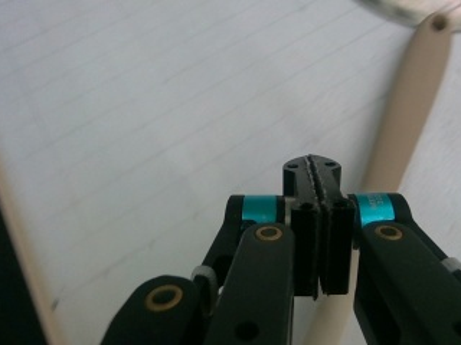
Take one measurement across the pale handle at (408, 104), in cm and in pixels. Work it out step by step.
Actual span: about 2.2 cm
Endpoints: (389, 98), (429, 111)
Span in the image = sqrt((429 - 389)^2 + (111 - 98)^2) = 42 px
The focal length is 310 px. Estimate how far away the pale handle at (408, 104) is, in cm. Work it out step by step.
Distance from the camera = focal length * actual span / span in the image = 310 * 2.2 / 42 = 16.2 cm
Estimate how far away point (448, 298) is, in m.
0.05
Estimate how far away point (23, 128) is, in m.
0.17
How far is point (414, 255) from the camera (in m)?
0.06
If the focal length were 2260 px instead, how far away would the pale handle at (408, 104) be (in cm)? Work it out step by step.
Distance from the camera = focal length * actual span / span in the image = 2260 * 2.2 / 42 = 118.4 cm
